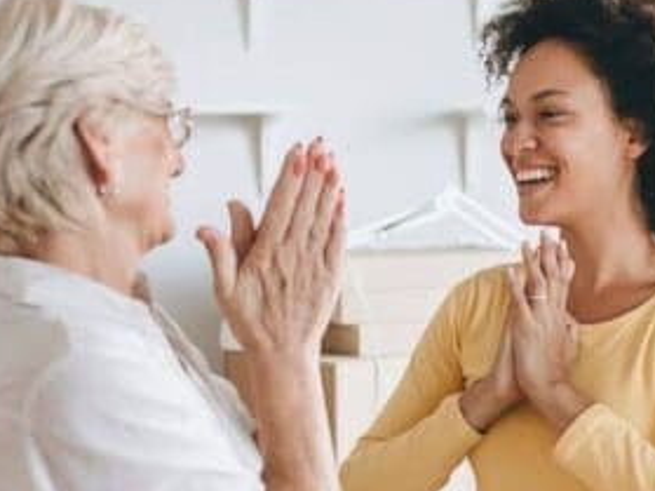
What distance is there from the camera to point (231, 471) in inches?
53.1

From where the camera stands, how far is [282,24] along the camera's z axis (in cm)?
345

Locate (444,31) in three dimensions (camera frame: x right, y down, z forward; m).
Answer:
(0.24, -0.43, 3.53)

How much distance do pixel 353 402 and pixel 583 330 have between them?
1.10 m

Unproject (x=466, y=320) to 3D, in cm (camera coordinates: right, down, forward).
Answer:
(16, 9, 200)

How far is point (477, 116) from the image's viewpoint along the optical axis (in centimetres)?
352

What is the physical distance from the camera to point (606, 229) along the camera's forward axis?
1.96 m

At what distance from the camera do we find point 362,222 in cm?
349

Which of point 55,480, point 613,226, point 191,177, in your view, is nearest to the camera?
point 55,480

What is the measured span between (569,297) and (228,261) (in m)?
0.64

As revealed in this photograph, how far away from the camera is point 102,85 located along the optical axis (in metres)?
1.39

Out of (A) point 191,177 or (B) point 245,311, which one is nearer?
(B) point 245,311

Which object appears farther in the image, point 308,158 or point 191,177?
point 191,177

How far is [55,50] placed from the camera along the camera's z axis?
4.50ft

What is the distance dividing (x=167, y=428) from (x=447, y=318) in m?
0.73

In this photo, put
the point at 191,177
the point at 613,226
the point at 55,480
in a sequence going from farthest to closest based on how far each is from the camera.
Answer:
the point at 191,177 > the point at 613,226 > the point at 55,480

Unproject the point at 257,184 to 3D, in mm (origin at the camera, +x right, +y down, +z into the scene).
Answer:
(-136, -119, 3448)

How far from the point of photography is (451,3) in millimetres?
3524

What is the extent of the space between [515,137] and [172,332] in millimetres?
589

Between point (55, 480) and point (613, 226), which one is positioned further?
point (613, 226)

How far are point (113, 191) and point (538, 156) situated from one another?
66cm

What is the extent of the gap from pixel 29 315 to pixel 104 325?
6 centimetres

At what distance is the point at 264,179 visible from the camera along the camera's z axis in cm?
344
